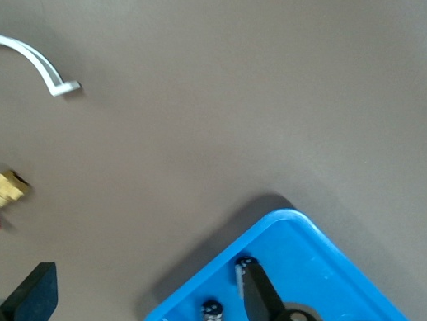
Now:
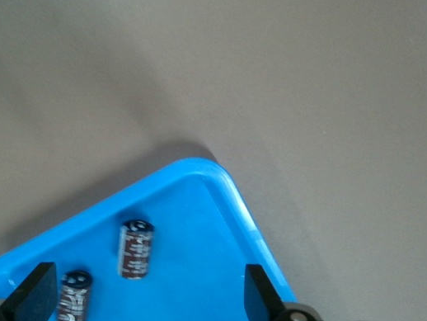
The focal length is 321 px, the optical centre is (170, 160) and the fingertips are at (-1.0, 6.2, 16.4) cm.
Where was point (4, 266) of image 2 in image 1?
[162, 312]
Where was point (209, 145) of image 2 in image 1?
[283, 194]
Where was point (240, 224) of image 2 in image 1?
[327, 252]
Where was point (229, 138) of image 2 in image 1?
[298, 186]
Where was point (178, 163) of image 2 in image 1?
[269, 215]
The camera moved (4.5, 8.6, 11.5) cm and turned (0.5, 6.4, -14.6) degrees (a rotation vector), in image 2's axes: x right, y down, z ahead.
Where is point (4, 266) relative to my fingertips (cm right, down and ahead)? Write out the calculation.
In image 1: (162, 312)
Lens distortion: small
Without the rotation = (162, 312) rotated by (-0.5, -6.4, 14.6) degrees = (87, 306)
Parallax in x = 87 − 4 = 83 px
Pixels from centre = 87 − 170 = -83 px
Depth = (focal length × move right − pixels from centre × move ahead) ÷ parallax = (321 × 4.5 − (-83) × 11.5) ÷ 83 = (1444.5 − (-954.5)) ÷ 83 = 2399 ÷ 83 = 28.9 cm
Right of the camera ≈ -15.2 cm
Down from the camera ≈ 9.7 cm
From the fingertips = (right, down, depth) − fingertips = (-15.2, 9.7, 28.9) − (-1.0, 6.2, 16.4) = (-14.2, 3.5, 12.5) cm
Is that point where the fingertips would close? no
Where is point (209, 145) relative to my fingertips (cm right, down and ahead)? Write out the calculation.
In image 1: (283, 194)
Lens distortion: small
Without the rotation = (283, 194) rotated by (-0.5, -6.4, 14.6) degrees = (233, 218)
Parallax in y = 218 − 145 = 73 px
Pixels from centre = 218 − 160 = 58 px
Depth = (focal length × move down − pixels from centre × move ahead) ÷ parallax = (321 × 8.6 − 58 × 11.5) ÷ 73 = (2760.6 − 667) ÷ 73 = 2093.6 ÷ 73 = 28.7 cm
Right of the camera = (x − centre x) × depth ÷ focal length = (209 − 170) × 28.7 ÷ 321 = 3.5 cm
Down from the camera = (y − centre y) × depth ÷ focal length = (145 − 160) × 28.7 ÷ 321 = -1.3 cm
From the fingertips = (right, down, depth) − fingertips = (3.5, -1.3, 28.7) − (-1.0, 6.2, 16.4) = (4.5, -7.5, 12.3) cm
Is that point where the fingertips would close? no
